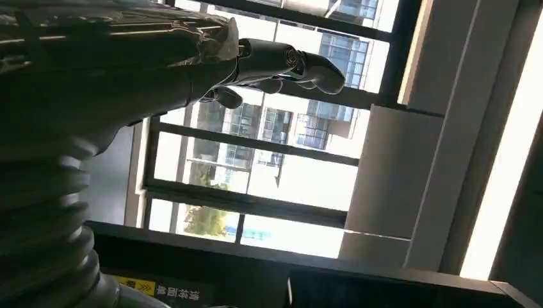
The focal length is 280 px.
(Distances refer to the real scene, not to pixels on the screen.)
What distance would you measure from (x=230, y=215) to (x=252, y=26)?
1430 millimetres

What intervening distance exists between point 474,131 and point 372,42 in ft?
3.002

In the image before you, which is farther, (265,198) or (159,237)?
(265,198)

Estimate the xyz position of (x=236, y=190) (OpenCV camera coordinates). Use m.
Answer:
(-0.324, 0.253, 2.142)

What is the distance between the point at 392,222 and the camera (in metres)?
1.913

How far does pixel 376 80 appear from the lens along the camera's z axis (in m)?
2.016

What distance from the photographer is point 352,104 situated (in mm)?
2020

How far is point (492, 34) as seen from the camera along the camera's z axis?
67.57 inches

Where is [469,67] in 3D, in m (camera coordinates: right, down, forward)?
(1.214, -0.575, 1.737)

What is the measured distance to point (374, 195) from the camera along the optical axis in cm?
190.0

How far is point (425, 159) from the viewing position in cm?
188.1

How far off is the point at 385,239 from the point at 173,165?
5.440ft

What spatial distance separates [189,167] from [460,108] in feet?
6.356

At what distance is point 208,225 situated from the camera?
216.4cm

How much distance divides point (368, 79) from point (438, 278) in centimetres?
183.3

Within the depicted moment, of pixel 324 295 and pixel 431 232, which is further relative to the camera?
pixel 431 232

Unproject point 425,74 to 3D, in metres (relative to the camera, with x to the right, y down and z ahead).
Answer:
(1.002, -0.567, 1.863)

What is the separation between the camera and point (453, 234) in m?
1.817

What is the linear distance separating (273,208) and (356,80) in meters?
1.140

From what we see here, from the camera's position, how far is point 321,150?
6.840 feet

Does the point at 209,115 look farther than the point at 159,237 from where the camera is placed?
Yes
